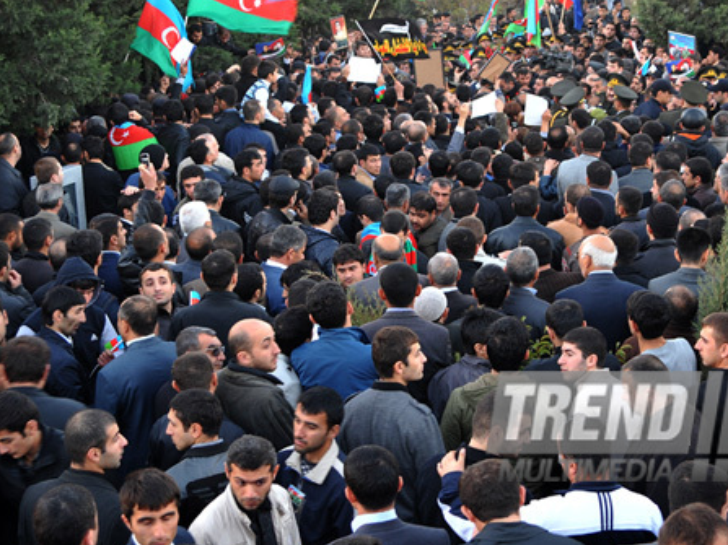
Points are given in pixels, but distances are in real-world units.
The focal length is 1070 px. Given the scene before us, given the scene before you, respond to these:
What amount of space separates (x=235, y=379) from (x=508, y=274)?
2.30 m

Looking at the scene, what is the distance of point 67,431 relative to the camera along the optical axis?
5.19m

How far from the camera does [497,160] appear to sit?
429 inches

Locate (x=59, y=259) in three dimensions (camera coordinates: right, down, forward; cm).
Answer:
(-240, -10, 857)

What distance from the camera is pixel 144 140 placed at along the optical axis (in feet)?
40.1

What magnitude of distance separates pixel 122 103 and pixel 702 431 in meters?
9.29

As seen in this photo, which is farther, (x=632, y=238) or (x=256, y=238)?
(x=256, y=238)

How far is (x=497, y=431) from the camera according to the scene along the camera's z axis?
5129mm

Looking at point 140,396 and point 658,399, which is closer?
point 658,399

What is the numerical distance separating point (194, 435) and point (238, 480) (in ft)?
1.88

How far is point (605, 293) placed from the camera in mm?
7555

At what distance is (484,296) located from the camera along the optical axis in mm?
7246

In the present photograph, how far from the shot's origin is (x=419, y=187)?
10.7 metres

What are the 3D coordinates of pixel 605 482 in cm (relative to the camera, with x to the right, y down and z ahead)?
(109, 95, 477)

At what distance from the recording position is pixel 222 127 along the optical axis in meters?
13.2

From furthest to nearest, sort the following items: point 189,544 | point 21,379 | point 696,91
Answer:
point 696,91 > point 21,379 > point 189,544

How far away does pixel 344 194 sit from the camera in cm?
1052

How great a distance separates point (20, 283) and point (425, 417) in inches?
155

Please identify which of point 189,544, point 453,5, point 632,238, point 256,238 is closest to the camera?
point 189,544

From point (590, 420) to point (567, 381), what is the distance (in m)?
0.59

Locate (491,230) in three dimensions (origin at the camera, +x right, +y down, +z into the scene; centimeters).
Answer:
(126, -42, 1048)

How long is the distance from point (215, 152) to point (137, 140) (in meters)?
1.62

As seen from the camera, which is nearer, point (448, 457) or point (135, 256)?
point (448, 457)
